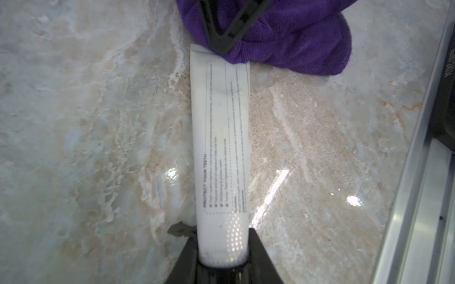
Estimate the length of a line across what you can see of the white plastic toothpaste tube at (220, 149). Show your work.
Physical size ≈ 12.9 cm
Edge pixels: (219, 56), (223, 267)
Size in the image = sqrt((223 - 219)^2 + (267 - 56)^2) = 211 px
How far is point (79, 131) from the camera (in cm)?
10.2
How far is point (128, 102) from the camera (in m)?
0.111
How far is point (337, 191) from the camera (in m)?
0.123
